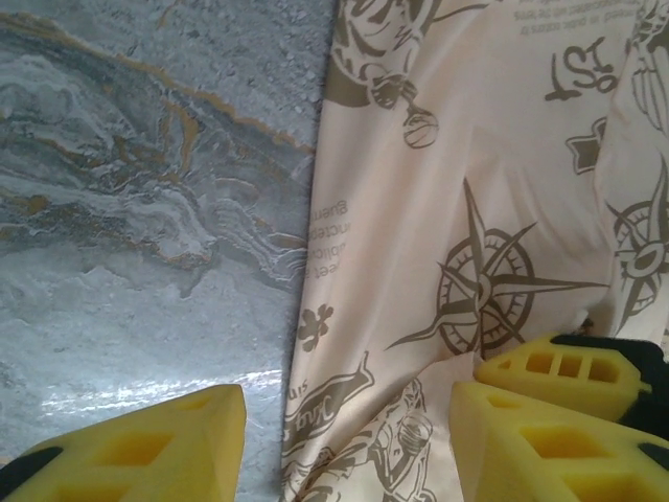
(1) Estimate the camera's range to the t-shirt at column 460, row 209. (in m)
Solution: Around 0.200 metres
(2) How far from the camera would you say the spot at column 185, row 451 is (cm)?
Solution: Around 6.3 centimetres
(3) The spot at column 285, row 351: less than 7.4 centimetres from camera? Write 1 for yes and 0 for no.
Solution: 0
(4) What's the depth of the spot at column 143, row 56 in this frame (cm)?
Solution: Around 12.2 centimetres
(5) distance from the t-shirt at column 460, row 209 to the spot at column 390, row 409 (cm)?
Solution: Around 10.3 centimetres
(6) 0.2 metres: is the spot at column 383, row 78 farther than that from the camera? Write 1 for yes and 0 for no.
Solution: 0
